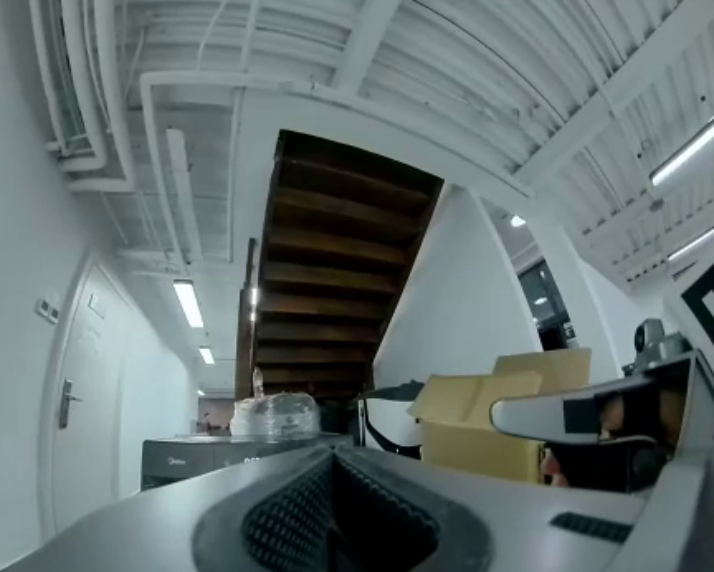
what depth is the machine at column 195, row 458 at
Maybe 0.44 m.
I want to know how far the spot at column 214, row 379 is from the camera.
4.16 m, roughly.
Tell me the distance between the machine at column 195, row 458 and the spot at column 214, row 379.
Just about 4.64 m.
Compute the depth of the spot at column 480, row 296 in camera coordinates.
It's 1.63 m away.
In three-dimensional space, how far apart are the spot at column 473, row 422 and the spot at column 480, row 296?
Around 1.03 m, point to point.
As seen in the photo, which lies farther from the camera: the spot at column 111, row 286 or the spot at column 473, row 422?
Looks like the spot at column 111, row 286.
Camera-to-spot at column 154, row 478 range?
0.38 m, roughly.
